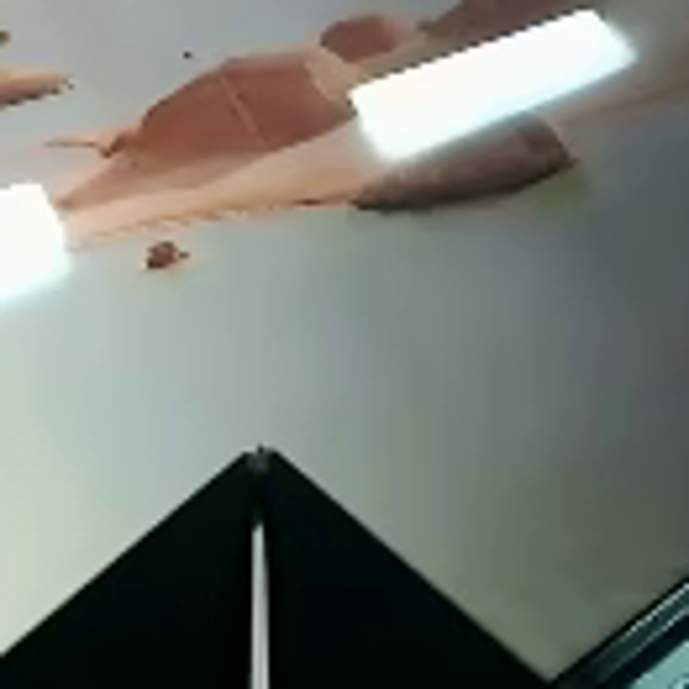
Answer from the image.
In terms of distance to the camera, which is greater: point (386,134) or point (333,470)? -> point (386,134)
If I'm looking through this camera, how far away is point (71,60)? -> ~73.5 cm
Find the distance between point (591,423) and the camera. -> ~80.9 cm
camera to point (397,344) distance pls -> ~76.0 cm
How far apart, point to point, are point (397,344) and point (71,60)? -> ~25.8 cm
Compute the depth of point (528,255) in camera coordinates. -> ~84.2 cm
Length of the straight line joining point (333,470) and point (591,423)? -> ~19.3 cm
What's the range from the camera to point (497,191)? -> ~85.2 cm
